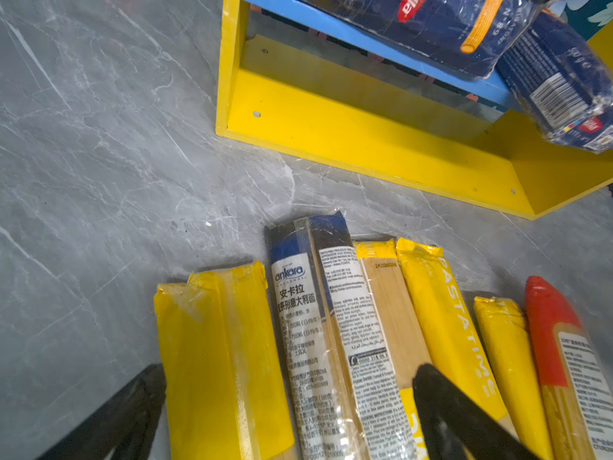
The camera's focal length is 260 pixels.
[request] gripper right or left of the yellow bag @ 218,358?
(A) right (B) left
[reply] (A)
[request] Where the yellow bag @ 218,358 currently is, that's where the navy ankara bag @ 294,303 should go; what's the move in the camera's left/right, up/down and forward/back directions?
(A) left 52 millimeters; up 26 millimeters; back 36 millimeters (B) left 52 millimeters; down 26 millimeters; back 36 millimeters (C) right 52 millimeters; down 26 millimeters; back 36 millimeters (D) right 52 millimeters; up 26 millimeters; back 36 millimeters
[reply] (B)
